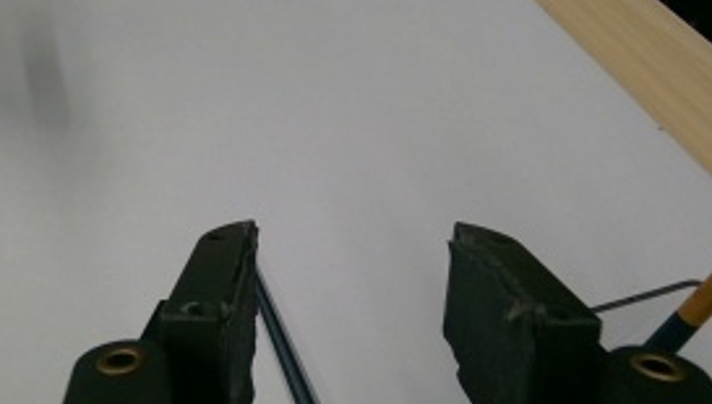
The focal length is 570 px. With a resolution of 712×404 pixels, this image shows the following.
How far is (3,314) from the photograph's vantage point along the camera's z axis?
26.7 centimetres

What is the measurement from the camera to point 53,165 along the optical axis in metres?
0.320

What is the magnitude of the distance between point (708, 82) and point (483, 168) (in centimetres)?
18.6

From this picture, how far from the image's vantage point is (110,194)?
0.309m

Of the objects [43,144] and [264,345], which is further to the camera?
[43,144]

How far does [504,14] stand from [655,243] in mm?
180

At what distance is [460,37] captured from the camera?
378mm

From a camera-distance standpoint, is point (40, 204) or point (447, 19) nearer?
point (40, 204)

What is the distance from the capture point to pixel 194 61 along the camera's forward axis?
1.211 ft

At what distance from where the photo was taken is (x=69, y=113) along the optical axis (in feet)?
1.126

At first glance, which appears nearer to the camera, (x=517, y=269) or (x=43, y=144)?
(x=517, y=269)

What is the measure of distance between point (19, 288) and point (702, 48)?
0.456 m

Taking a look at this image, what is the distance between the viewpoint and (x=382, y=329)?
26.4 cm

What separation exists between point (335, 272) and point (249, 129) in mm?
109

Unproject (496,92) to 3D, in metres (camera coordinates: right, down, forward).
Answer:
(0.082, -0.065, 0.350)

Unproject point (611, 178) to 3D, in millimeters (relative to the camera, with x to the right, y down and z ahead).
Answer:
(134, -12, 316)

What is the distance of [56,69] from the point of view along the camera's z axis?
1.202 feet

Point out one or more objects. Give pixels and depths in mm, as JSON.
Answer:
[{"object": "bare wooden strip", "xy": [658, 69], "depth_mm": 400}]
